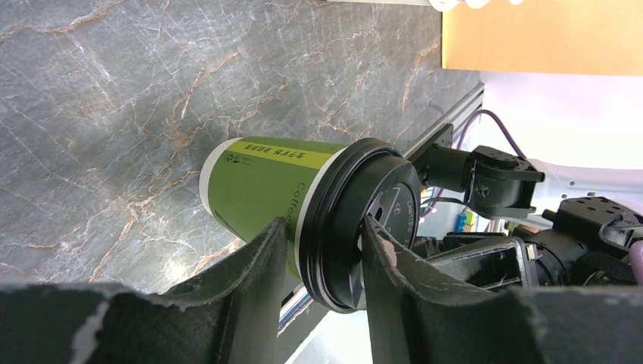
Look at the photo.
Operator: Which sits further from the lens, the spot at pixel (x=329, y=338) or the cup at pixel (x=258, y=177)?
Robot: the spot at pixel (x=329, y=338)
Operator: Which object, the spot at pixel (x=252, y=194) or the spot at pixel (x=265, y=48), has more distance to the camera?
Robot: the spot at pixel (x=265, y=48)
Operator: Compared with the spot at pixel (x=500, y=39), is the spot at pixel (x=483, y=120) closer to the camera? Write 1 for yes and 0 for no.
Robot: 0
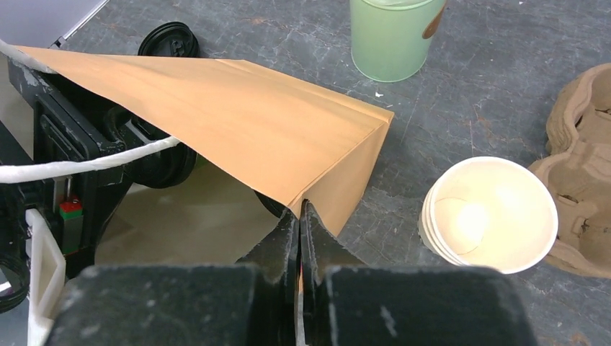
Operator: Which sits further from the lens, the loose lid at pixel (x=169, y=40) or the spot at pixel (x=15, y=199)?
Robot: the loose lid at pixel (x=169, y=40)
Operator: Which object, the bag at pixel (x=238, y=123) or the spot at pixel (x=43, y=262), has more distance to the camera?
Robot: the bag at pixel (x=238, y=123)
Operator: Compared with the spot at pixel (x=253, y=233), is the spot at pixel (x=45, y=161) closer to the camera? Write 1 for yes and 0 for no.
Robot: 1
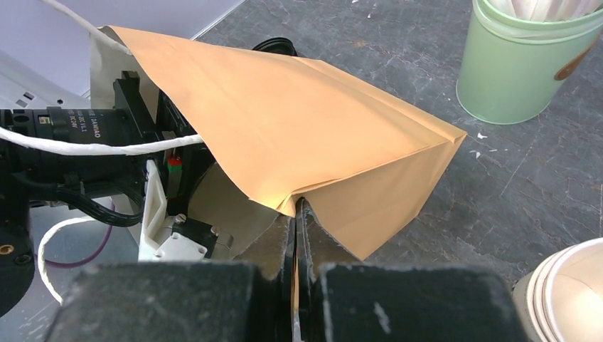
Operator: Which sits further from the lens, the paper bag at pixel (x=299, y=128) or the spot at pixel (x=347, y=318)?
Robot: the paper bag at pixel (x=299, y=128)
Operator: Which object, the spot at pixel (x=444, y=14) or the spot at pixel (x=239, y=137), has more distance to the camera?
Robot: the spot at pixel (x=444, y=14)
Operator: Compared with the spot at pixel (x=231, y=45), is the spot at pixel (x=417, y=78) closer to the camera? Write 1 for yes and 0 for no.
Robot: 1
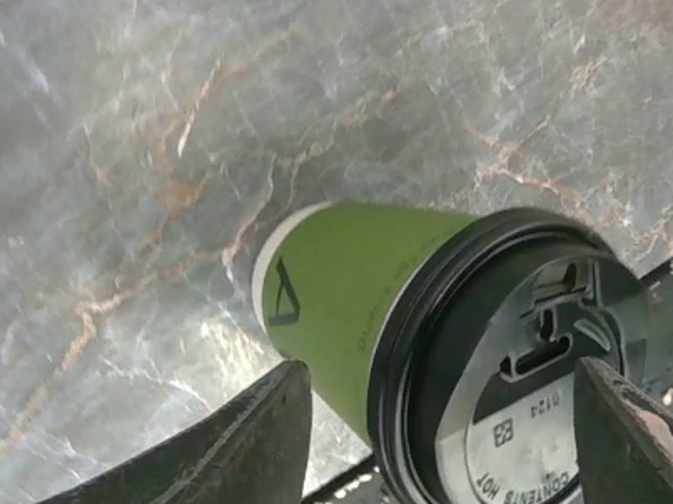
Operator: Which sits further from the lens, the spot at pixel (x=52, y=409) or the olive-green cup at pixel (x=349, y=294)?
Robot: the spot at pixel (x=52, y=409)
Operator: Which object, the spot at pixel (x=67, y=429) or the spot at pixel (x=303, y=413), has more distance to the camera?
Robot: the spot at pixel (x=67, y=429)
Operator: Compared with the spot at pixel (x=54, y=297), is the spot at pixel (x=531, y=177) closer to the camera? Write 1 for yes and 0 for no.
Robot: 0
